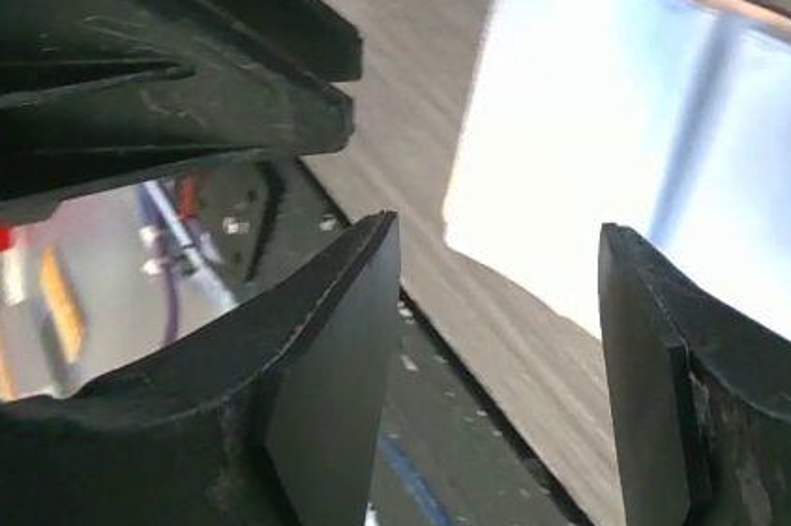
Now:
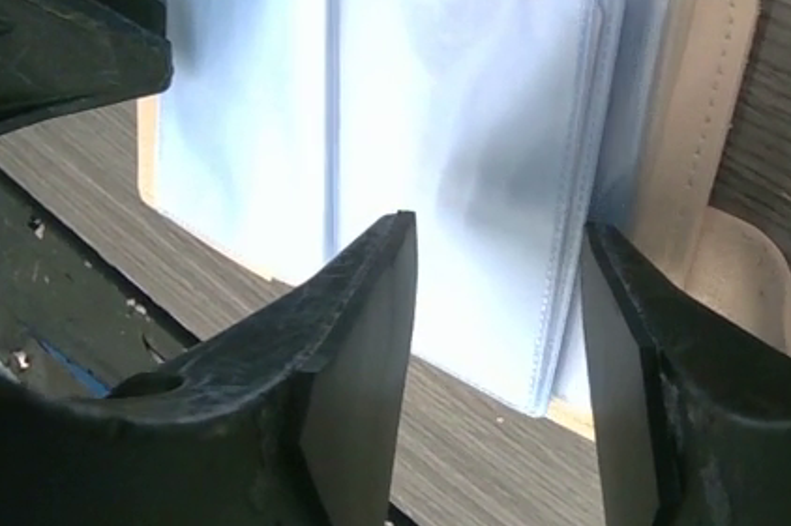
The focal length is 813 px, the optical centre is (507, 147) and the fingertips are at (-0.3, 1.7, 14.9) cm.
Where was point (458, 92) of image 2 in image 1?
out of view
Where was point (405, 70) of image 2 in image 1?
[773, 167]
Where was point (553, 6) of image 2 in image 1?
out of view
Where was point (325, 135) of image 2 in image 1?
[654, 204]
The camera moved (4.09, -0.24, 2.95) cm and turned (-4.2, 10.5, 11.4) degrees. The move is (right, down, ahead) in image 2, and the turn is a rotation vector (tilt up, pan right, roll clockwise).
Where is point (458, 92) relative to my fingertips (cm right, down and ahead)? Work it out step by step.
In image 1: out of view, so can't triangulate
Depth ≈ 15.7 cm
Right of the camera = (x - centre x) × depth / focal length = (458 - 507) × 15.7 / 813 = -0.9 cm
Down from the camera = (y - centre y) × depth / focal length = (92 - 147) × 15.7 / 813 = -1.1 cm
Offset = (right, down, depth) - fingertips = (-0.9, -1.1, 15.7) - (-0.3, 1.7, 14.9) = (-0.6, -2.8, 0.8) cm
Would the fingertips close on that exact spot? no
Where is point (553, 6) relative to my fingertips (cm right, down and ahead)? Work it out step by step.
In image 1: out of view, so can't triangulate
Depth ≈ 13.9 cm
Right of the camera = (x - centre x) × depth / focal length = (553 - 507) × 13.9 / 813 = 0.8 cm
Down from the camera = (y - centre y) × depth / focal length = (6 - 147) × 13.9 / 813 = -2.4 cm
Offset = (right, down, depth) - fingertips = (0.8, -2.4, 13.9) - (-0.3, 1.7, 14.9) = (1.1, -4.1, -1.0) cm
Would the fingertips close on that exact spot? no
